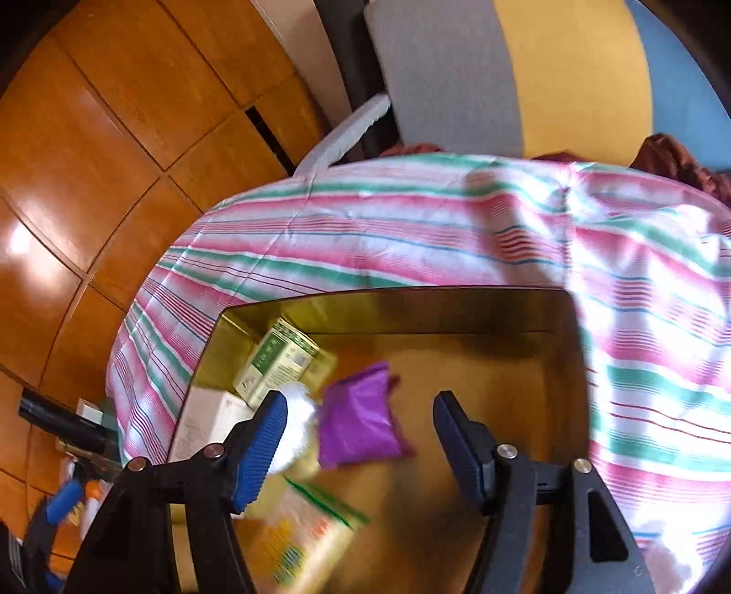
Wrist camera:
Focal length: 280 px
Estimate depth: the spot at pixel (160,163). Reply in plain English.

0.596 m.

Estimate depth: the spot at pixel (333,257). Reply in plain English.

0.290 m.

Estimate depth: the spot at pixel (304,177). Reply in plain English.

0.398 m.

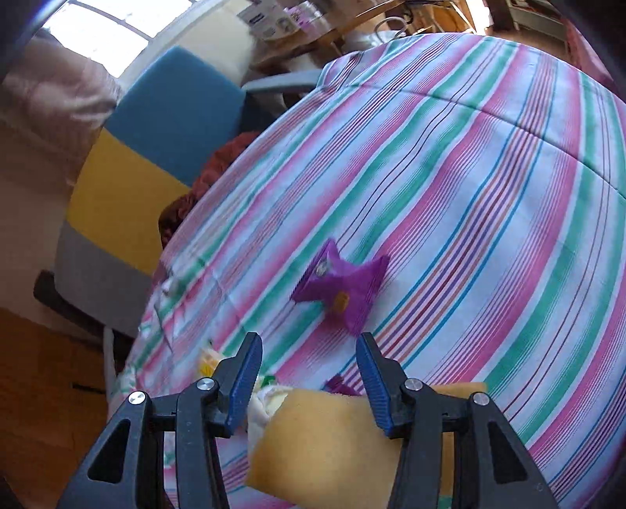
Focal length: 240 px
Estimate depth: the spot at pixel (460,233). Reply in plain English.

0.142 m.

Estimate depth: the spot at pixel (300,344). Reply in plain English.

0.190 m.

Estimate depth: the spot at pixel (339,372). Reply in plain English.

0.163 m.

